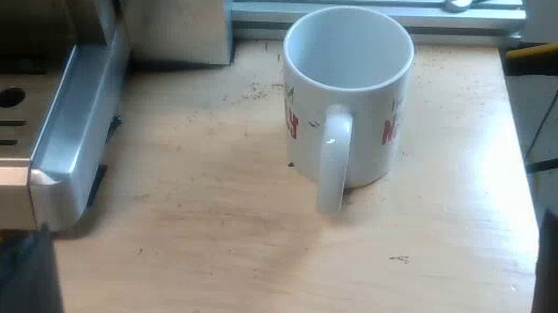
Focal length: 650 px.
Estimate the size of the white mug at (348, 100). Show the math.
Actual size ≈ 12.3 cm
Endpoints: (348, 6), (348, 188)
Size in pixels = 188 − 6 = 182 px
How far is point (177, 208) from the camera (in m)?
0.443
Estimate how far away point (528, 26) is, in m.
1.542
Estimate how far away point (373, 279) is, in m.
0.406
